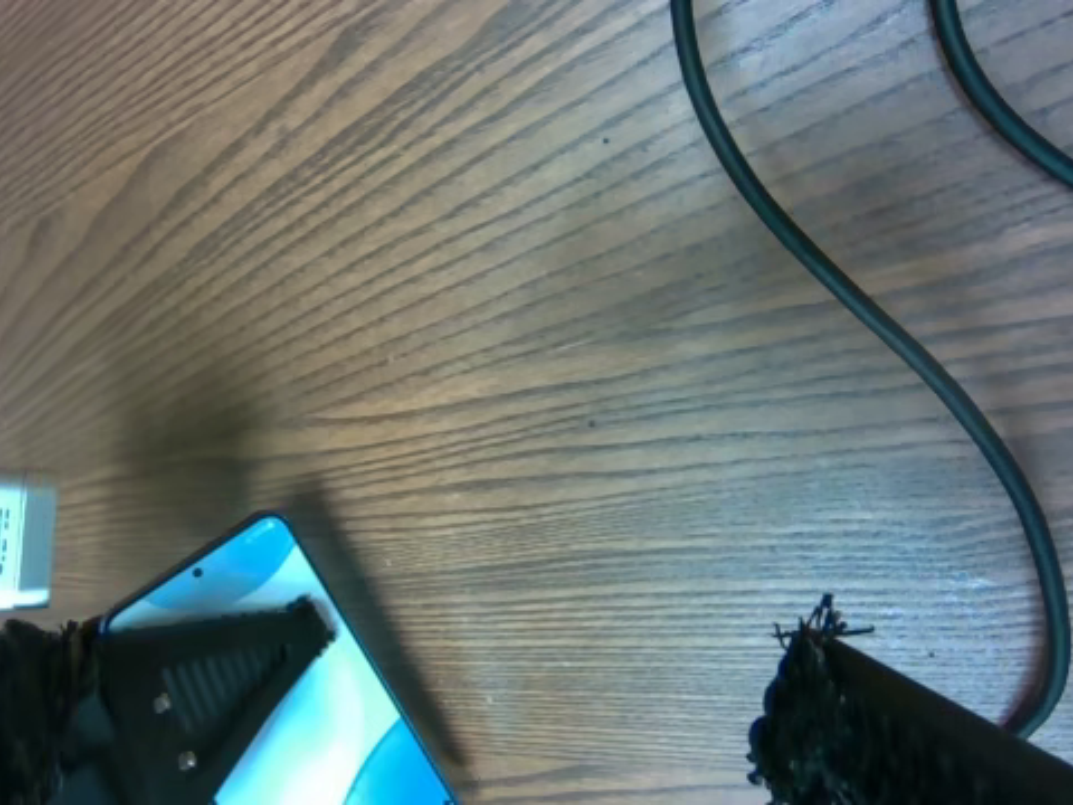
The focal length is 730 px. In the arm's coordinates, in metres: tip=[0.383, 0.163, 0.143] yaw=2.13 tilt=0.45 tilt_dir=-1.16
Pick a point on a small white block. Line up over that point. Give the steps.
Small white block: pixel (5, 544)
Going straight down, the gripper lands at: (645, 356)
Error right in the image ≈ -0.155 m
Error up in the image ≈ -0.048 m
Image right, in the arm's axes = (cos(yaw), sin(yaw)) = (cos(2.13), sin(2.13)) = (-0.531, 0.848)
Image up, in the arm's axes = (-sin(yaw), cos(yaw)) = (-0.848, -0.531)
Move = error right × image right + error up × image up = -0.155 × (-0.531, 0.848) + (-0.048) × (-0.848, -0.531) = (0.123, -0.106) m
New position = tip + move = (0.383, 0.163) + (0.123, -0.106) = (0.506, 0.057) m
Distance to move = √(0.123² + (-0.106)²) = 0.162 m
Already lined up (within 0.02 m)? 0.162 ≥ 0.02, so no
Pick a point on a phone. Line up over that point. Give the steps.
Phone: pixel (336, 716)
Going straight down, the gripper lands at: (645, 356)
Error right in the image ≈ -0.092 m
Error up in the image ≈ -0.147 m
Image right, in the arm's axes = (cos(yaw), sin(yaw)) = (cos(2.13), sin(2.13)) = (-0.531, 0.848)
Image up, in the arm's axes = (-sin(yaw), cos(yaw)) = (-0.848, -0.531)
Move = error right × image right + error up × image up = -0.092 × (-0.531, 0.848) + (-0.147) × (-0.848, -0.531) = (0.174, 0.000) m
New position = tip + move = (0.383, 0.163) + (0.174, 0.000) = (0.557, 0.163) m
Distance to move = √(0.174² + 0.000²) = 0.174 m
Already lined up (within 0.02 m)? 0.174 ≥ 0.02, so no
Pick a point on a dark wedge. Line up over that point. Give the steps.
Dark wedge: pixel (224, 658)
Going straight down, the gripper lands at: (645, 356)
Error right in the image ≈ -0.113 m
Error up in the image ≈ -0.101 m
Image right, in the arm's axes = (cos(yaw), sin(yaw)) = (cos(2.13), sin(2.13)) = (-0.531, 0.848)
Image up, in the arm's axes = (-sin(yaw), cos(yaw)) = (-0.848, -0.531)
Move = error right × image right + error up × image up = -0.113 × (-0.531, 0.848) + (-0.101) × (-0.848, -0.531) = (0.146, -0.042) m
New position = tip + move = (0.383, 0.163) + (0.146, -0.042) = (0.529, 0.121) m
Distance to move = √(0.146² + (-0.042)²) = 0.152 m
Already lined up (within 0.02 m)? 0.152 ≥ 0.02, so no
